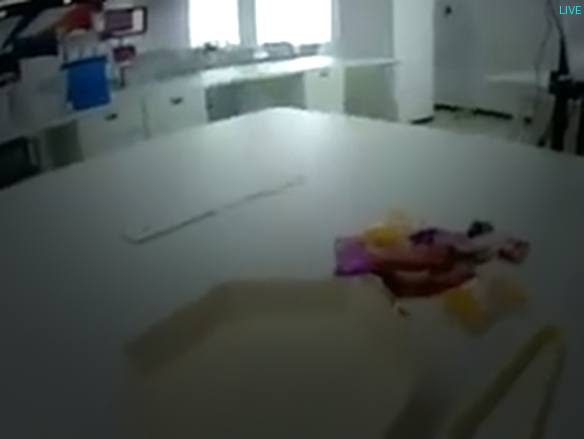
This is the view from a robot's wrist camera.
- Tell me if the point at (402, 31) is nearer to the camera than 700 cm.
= Yes
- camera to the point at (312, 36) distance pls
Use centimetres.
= 527.3
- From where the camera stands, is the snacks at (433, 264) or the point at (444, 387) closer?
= point at (444, 387)
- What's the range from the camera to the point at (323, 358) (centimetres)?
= 33.0
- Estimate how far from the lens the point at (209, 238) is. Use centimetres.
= 56.7
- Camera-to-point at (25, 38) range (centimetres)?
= 512.3
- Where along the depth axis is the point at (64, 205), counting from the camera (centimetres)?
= 77.1
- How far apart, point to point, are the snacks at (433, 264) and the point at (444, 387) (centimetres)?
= 15.9
